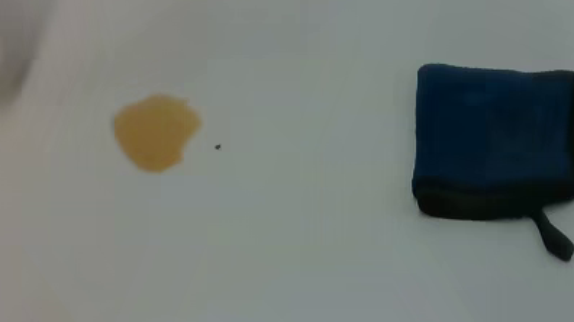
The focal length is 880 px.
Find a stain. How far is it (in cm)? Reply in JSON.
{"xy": [155, 134], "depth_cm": 61.3}
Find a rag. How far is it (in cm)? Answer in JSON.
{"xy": [499, 142], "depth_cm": 56.8}
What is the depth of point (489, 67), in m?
0.628
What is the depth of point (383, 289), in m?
0.537
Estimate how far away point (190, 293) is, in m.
0.544
